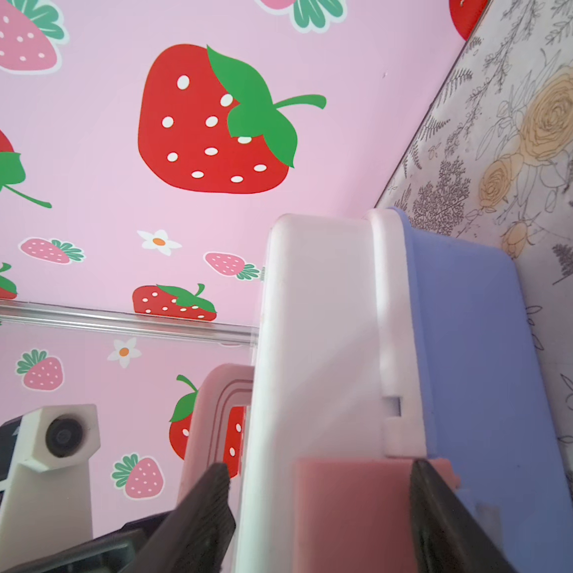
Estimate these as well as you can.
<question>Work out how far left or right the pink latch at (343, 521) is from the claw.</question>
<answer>0.3 inches right or so.</answer>
